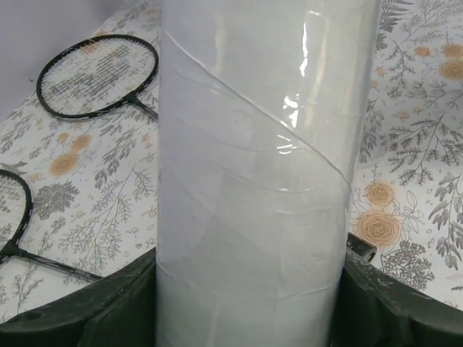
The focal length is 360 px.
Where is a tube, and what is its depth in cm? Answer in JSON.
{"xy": [264, 84], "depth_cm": 8.1}
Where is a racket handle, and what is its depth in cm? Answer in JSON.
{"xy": [11, 250], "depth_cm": 40.3}
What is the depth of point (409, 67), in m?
0.474
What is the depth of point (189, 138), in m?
0.087
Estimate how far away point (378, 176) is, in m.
0.385
